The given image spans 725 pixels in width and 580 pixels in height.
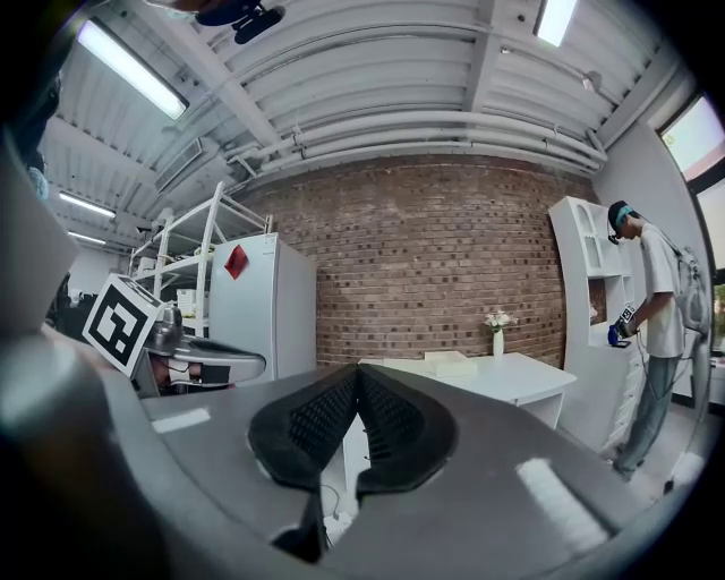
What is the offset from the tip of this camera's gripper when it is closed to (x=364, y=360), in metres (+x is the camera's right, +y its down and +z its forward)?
(0.025, 0.508, 1.101)

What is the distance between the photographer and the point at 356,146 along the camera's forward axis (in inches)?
49.67

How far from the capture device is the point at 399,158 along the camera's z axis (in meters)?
1.372

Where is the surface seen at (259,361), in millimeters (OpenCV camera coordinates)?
(-119, 90, 174)

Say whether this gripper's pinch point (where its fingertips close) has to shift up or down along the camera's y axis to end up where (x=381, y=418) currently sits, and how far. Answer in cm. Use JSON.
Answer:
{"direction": "down", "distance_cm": 1.9}

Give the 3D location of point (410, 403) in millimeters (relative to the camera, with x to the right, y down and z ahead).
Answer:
(21, 51, 64)

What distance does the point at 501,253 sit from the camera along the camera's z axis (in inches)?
43.93

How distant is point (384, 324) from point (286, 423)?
48.47 inches

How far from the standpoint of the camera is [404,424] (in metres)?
0.062

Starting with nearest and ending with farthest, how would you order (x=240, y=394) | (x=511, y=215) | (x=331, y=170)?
(x=240, y=394) < (x=511, y=215) < (x=331, y=170)

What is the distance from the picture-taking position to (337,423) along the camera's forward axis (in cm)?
7.9

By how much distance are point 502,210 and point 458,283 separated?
78.9cm

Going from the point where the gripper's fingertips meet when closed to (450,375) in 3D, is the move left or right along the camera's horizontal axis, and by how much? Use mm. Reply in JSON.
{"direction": "right", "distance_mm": 485}

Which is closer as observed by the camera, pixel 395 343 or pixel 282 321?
pixel 282 321

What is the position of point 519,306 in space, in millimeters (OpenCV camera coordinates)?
(1221, 164, 1044)

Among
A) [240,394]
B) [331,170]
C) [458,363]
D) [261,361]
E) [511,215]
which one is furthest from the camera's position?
[331,170]

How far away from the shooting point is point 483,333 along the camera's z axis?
42.73 inches

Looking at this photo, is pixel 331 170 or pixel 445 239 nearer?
pixel 445 239

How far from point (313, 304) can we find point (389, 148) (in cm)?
144.9

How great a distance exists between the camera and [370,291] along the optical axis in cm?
128.5

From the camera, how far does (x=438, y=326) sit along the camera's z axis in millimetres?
1159

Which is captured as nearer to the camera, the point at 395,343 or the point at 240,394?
the point at 240,394

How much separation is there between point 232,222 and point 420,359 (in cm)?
192.7

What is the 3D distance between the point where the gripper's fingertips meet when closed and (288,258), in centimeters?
94.0

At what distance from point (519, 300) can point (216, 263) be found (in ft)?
7.005

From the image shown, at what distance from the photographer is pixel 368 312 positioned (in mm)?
1271

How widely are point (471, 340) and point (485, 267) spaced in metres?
0.554
